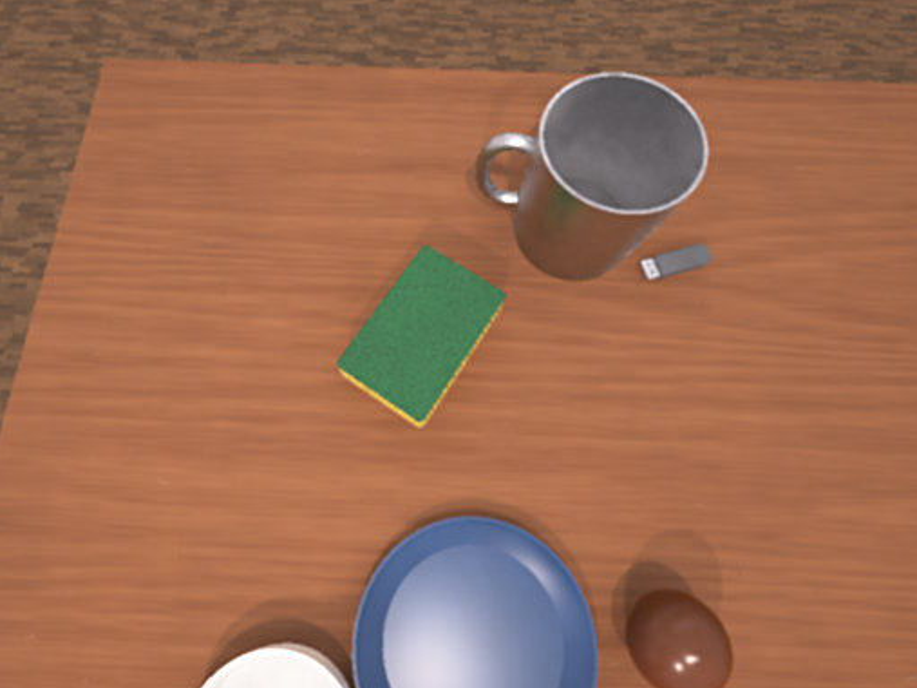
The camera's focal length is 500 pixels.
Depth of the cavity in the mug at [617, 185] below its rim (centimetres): 10 centimetres
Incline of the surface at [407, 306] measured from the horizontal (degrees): 0 deg
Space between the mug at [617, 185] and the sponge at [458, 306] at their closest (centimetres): 4 centimetres
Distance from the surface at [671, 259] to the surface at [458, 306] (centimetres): 16 centimetres
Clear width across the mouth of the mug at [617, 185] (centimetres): 9 centimetres
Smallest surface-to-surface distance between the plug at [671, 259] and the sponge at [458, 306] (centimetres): 11 centimetres
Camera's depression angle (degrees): 74 deg
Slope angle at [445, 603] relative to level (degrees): 0 deg
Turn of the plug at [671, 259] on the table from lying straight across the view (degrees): 18 deg
